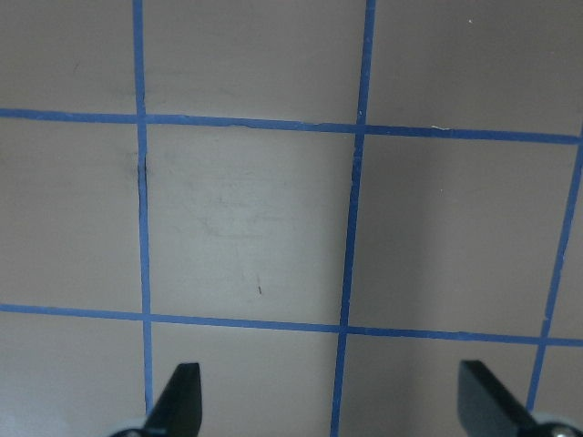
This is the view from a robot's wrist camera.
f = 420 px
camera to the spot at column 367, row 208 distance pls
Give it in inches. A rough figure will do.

The depth is 19 inches.

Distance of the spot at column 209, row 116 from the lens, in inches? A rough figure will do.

It's roughly 18 inches from the lens.

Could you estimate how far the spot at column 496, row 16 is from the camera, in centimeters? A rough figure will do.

That's 43 centimeters.

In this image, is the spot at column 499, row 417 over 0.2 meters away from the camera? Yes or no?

No.

